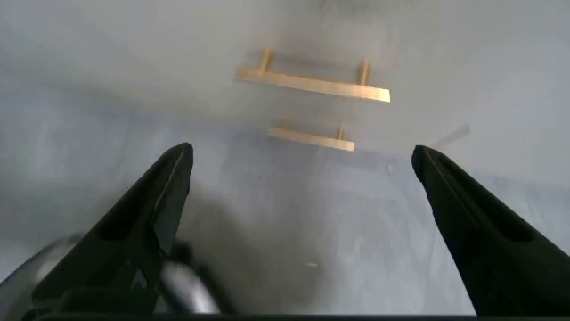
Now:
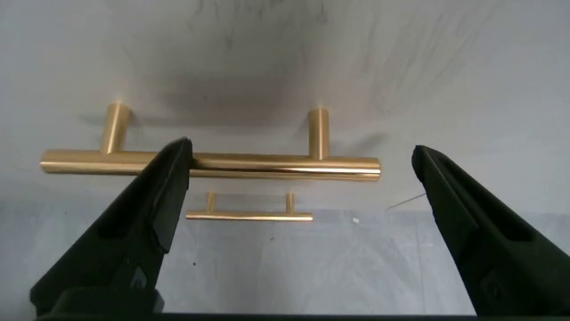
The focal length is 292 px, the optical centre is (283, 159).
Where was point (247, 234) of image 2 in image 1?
[300, 159]
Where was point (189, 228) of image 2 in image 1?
[258, 147]
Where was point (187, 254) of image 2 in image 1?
[255, 166]
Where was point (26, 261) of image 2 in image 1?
[147, 151]
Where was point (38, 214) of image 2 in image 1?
[156, 120]
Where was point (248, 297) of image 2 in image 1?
[294, 203]
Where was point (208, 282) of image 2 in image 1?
[268, 187]
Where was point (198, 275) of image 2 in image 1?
[261, 182]
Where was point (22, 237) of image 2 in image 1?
[146, 134]
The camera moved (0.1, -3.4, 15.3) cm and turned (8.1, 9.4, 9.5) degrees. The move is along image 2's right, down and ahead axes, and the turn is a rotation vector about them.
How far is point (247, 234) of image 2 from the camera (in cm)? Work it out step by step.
In image 1: (300, 159)
Lens distortion: small
Corrected for the turn = (300, 159) rotated by (-8.1, -9.4, -9.5) degrees = (255, 202)
Parallax in y = 202 − 234 = -32 px
Pixels from centre = 202 − 159 = 43 px
Depth = (focal length × move down − pixels from centre × move ahead) ÷ parallax = (292 × (-3.4) − 43 × 15.3) ÷ (-32) = (-992.8 − 657.9) ÷ (-32) = -1650.7 ÷ (-32) = 51.6 cm
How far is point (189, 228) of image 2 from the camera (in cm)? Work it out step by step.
In image 1: (258, 147)
Lens distortion: small
Corrected for the turn = (258, 147) rotated by (-8.1, -9.4, -9.5) degrees = (210, 197)
Parallax in y = 197 − 228 = -31 px
Pixels from centre = 197 − 159 = 38 px
Depth = (focal length × move down − pixels from centre × move ahead) ÷ parallax = (292 × (-3.4) − 38 × 15.3) ÷ (-31) = (-992.8 − 581.4) ÷ (-31) = -1574.2 ÷ (-31) = 50.8 cm
